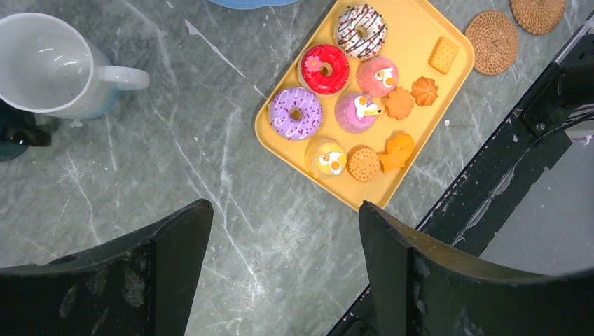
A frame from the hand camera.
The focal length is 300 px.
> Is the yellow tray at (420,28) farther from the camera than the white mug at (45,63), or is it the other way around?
yellow tray
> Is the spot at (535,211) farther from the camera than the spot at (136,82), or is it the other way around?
spot at (535,211)
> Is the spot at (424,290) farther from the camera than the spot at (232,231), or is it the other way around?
spot at (232,231)
